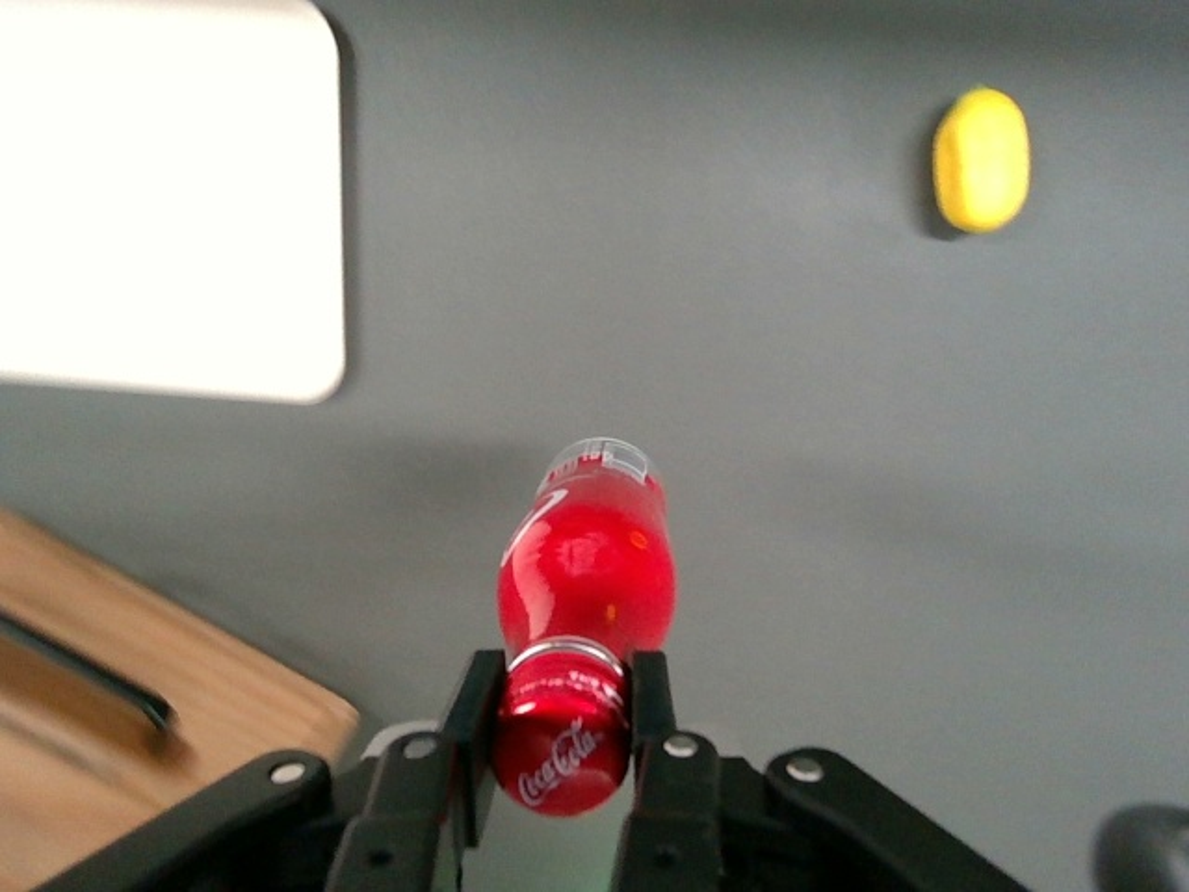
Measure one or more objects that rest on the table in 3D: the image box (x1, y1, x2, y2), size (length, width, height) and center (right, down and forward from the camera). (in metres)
yellow oval object: [933, 87, 1029, 232], [0.082, 0.049, 0.048], [0.242, -0.180, 0.452] m

